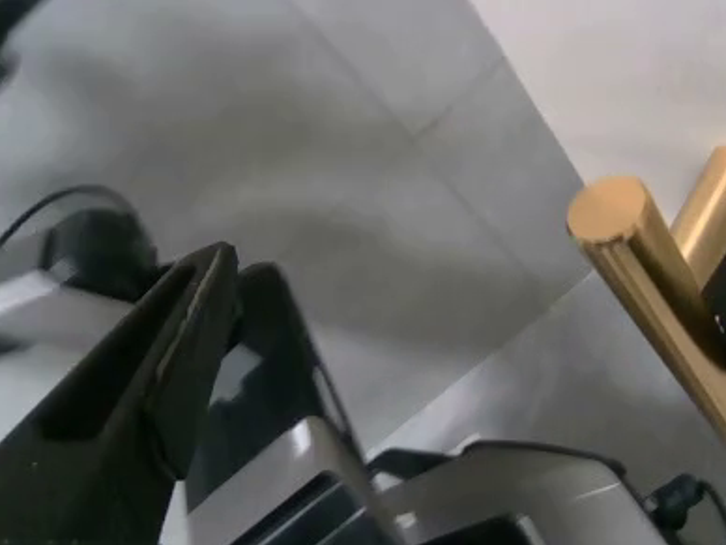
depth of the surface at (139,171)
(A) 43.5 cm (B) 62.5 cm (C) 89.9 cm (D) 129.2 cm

B

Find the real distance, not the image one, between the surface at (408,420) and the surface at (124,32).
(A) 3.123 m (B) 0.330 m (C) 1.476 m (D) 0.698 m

D

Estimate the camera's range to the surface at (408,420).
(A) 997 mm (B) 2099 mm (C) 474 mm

A

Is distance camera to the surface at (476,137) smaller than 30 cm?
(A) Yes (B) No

B

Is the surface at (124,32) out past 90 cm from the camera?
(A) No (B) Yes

A

